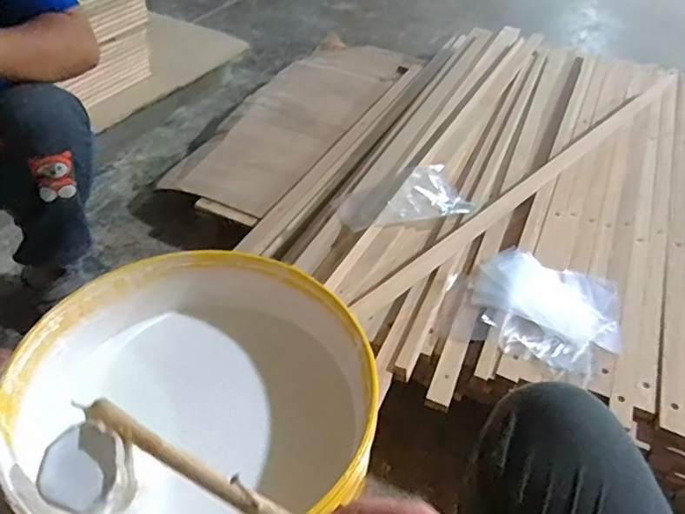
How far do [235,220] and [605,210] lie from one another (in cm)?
67.6

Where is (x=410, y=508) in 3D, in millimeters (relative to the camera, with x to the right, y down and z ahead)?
(44, 164, 358)

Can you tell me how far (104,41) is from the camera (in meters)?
1.214

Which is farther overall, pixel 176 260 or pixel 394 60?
pixel 394 60

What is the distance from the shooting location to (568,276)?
0.853 metres

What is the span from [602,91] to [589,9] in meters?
1.476

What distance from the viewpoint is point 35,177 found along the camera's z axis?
2.533 ft

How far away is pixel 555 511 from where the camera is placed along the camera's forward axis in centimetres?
50.6

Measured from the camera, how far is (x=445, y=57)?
151.7cm

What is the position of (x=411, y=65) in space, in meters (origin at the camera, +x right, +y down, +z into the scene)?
(0.202, -0.560, 1.606)

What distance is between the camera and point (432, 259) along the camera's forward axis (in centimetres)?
79.2

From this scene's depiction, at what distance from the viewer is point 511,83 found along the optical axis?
1175mm

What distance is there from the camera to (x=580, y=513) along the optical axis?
0.500 metres

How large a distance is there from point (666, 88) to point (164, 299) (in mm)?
1210

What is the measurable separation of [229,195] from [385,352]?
56.5cm

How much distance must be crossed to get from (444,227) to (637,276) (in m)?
0.319

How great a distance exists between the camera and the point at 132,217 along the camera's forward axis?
119.4 cm

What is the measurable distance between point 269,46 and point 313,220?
1.149 metres

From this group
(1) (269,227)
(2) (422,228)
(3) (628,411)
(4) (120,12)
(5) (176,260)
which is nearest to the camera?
(5) (176,260)

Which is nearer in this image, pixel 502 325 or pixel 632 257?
pixel 502 325

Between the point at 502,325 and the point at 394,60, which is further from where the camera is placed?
the point at 394,60

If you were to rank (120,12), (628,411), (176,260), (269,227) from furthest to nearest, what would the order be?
(120,12) → (269,227) → (628,411) → (176,260)

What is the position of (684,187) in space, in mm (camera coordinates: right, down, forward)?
(666, -136, 1071)
